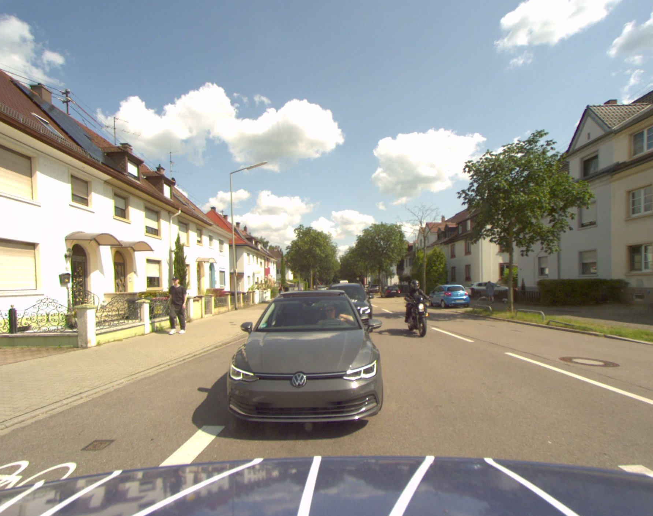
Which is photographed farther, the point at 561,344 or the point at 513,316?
the point at 513,316

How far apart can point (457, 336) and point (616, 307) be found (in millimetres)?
13414

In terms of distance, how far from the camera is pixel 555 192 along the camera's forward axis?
1451cm

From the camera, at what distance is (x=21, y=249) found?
10403 millimetres

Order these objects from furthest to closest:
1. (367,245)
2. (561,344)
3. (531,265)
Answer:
(367,245) > (531,265) > (561,344)

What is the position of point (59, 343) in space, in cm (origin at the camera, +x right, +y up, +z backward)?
(-630, -201, -749)

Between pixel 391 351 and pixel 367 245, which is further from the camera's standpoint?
pixel 367 245

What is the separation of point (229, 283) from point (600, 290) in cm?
2829

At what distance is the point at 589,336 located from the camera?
991 cm

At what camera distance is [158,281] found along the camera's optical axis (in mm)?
18925

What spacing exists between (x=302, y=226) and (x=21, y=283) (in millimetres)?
19588

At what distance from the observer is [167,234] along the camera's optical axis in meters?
20.1

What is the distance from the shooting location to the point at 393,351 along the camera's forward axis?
26.3 ft

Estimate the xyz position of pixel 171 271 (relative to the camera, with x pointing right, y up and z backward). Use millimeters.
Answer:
(-9609, -900, -20192)

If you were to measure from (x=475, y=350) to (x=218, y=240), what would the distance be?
2582 cm

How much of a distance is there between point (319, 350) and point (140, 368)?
4.81 m

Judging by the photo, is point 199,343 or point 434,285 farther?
point 434,285

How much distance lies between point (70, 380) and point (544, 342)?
11.3 meters

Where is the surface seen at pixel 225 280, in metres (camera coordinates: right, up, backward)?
(-9.75, -2.23, -31.34)

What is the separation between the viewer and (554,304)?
62.9ft

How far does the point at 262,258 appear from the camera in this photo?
164ft

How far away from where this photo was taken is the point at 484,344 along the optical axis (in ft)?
28.6

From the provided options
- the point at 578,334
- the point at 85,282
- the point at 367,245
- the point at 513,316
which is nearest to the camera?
the point at 578,334
